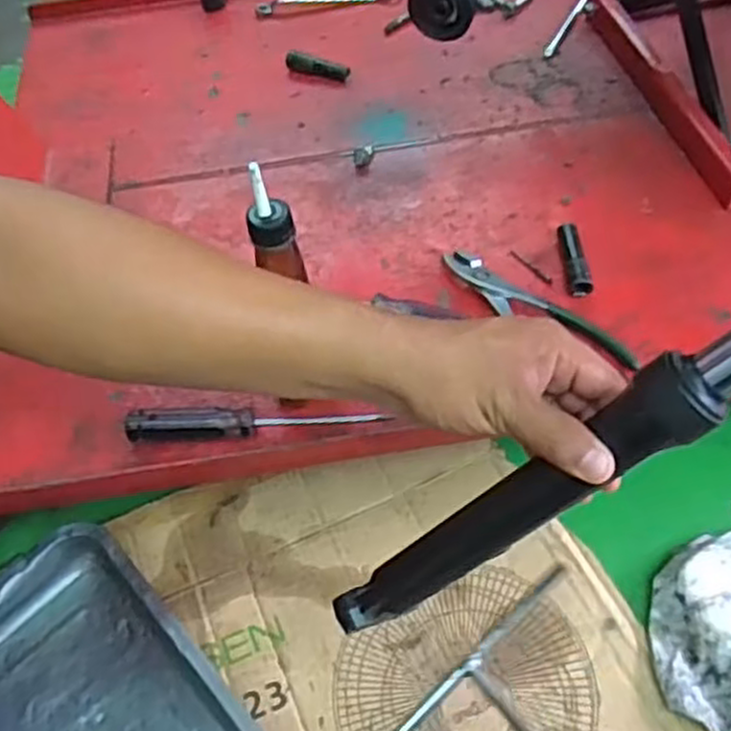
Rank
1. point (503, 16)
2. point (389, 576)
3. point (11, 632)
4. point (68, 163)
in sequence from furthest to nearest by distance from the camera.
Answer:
point (503, 16), point (68, 163), point (11, 632), point (389, 576)

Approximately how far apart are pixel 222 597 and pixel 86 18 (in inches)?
31.47

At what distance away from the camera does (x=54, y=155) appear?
0.856 meters

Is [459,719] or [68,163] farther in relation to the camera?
[68,163]

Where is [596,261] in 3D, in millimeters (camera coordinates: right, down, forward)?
(217, -98, 721)

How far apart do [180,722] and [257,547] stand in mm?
163

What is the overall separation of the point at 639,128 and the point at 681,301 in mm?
233

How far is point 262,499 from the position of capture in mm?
756

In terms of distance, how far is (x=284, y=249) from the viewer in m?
0.517

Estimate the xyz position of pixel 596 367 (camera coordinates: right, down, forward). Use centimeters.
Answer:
(12.4, 0.1, 41.3)

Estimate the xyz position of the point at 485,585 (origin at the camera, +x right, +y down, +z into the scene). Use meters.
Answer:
(0.108, 0.197, 0.689)

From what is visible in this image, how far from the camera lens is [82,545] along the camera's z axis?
70.4 centimetres

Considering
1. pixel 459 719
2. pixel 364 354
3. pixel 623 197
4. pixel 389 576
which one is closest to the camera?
pixel 364 354

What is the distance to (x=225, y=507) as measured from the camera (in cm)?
75.1

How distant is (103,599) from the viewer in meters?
0.690

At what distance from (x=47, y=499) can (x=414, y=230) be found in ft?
1.357

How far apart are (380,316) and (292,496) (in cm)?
38.4

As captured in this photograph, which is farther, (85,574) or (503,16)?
(503,16)

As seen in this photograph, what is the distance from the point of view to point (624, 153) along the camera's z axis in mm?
800

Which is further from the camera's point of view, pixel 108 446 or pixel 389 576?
pixel 108 446

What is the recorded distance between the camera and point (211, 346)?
1.353ft

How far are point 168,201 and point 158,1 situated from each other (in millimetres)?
407

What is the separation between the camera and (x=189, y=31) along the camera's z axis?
101.2 centimetres
